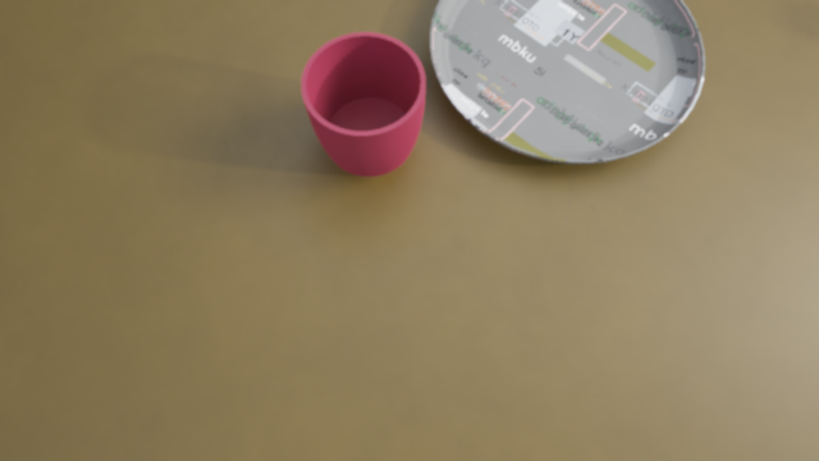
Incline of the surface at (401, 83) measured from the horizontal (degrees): 85
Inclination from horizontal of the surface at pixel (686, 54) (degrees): 32
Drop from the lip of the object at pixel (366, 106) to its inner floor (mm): 55
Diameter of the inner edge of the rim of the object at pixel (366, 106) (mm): 65
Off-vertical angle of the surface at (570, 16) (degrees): 90
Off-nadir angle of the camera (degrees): 22
